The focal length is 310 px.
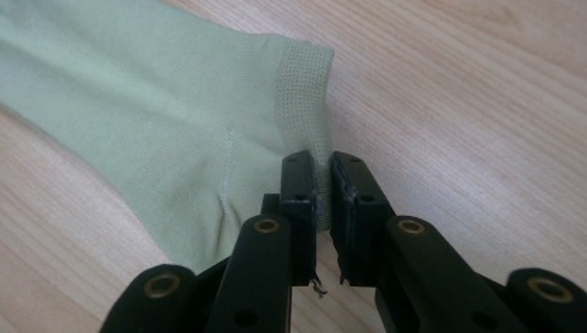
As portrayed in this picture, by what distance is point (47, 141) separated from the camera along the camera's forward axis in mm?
130

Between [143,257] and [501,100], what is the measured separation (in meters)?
0.168

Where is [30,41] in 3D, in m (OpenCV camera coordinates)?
(-0.105, -0.050, 0.120)

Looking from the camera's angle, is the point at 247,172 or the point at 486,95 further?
the point at 486,95

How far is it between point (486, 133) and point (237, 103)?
4.25 inches

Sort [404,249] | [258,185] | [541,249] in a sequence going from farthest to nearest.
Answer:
1. [541,249]
2. [258,185]
3. [404,249]

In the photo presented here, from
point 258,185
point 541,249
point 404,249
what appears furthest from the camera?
point 541,249

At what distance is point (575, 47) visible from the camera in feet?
0.466

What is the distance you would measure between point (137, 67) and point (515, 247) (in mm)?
168

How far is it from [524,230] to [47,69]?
204 mm

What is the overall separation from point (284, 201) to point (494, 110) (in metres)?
0.115

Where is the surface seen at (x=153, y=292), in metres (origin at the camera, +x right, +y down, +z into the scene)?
(-0.026, 0.023, 0.056)

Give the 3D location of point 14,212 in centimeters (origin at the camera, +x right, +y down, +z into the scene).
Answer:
(-11.7, 1.9, 12.7)

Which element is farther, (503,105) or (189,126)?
(503,105)

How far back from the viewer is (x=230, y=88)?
11.3cm

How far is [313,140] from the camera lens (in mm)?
98

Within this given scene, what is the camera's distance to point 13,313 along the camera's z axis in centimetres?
12.0

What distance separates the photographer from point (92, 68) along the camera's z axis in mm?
117

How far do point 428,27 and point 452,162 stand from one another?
0.065 m

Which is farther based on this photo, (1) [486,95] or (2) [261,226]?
(1) [486,95]

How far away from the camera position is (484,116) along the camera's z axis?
5.37 inches

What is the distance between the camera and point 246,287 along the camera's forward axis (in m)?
0.054

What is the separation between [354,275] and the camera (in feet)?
0.256
